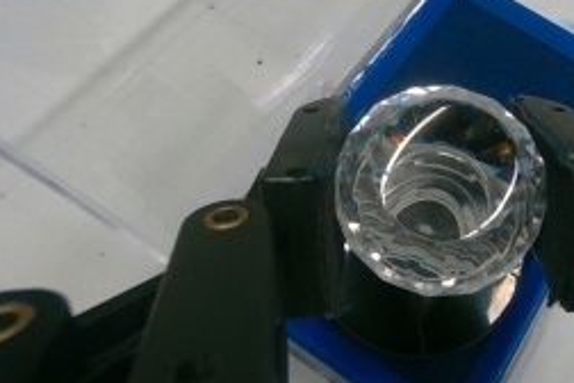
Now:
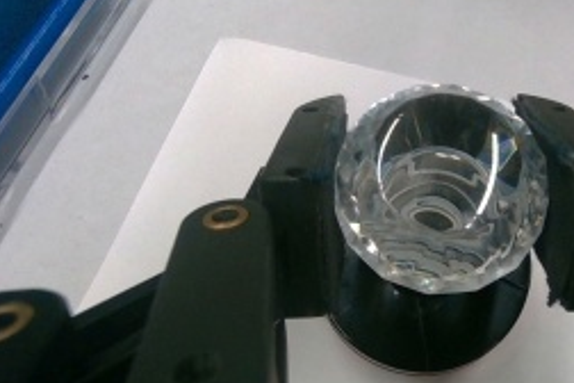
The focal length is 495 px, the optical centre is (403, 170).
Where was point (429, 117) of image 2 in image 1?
moved
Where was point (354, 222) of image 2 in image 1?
moved
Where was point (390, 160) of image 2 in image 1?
moved
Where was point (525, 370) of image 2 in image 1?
out of view
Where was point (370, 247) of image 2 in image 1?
moved
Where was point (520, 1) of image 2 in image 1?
out of view
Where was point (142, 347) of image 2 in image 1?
on the gripper
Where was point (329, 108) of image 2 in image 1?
on the gripper
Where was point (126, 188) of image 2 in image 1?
out of view
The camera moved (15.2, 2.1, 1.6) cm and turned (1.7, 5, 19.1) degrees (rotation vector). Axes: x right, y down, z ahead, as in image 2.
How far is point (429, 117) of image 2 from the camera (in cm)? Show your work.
In image 1: it moved, so can't triangulate
Depth by eye ~ 10.8 cm
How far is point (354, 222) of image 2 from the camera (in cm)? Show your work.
In image 1: it moved, so can't triangulate
Depth by eye ~ 8.9 cm
